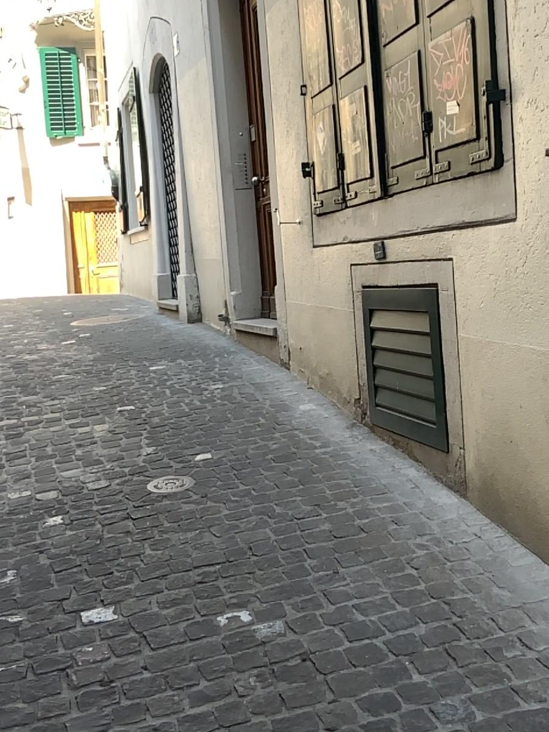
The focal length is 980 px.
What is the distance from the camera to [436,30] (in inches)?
131

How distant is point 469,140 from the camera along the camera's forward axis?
10.5 ft

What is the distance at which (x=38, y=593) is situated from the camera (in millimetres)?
3123

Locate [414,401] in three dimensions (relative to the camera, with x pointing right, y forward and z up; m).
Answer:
(0.57, 3.98, -0.14)

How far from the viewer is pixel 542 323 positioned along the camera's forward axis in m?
2.85

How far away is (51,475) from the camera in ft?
13.9

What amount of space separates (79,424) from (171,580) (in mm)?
2024

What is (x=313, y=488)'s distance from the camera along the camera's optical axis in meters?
3.83

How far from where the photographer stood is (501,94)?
2934mm

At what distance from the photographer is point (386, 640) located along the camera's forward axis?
2648 millimetres

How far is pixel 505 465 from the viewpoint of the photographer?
10.5 feet

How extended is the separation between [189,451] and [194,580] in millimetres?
1346

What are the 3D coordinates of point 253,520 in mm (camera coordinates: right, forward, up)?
(-72, 3555, -548)

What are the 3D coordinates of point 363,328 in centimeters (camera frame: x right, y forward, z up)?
(41, 443, 17)
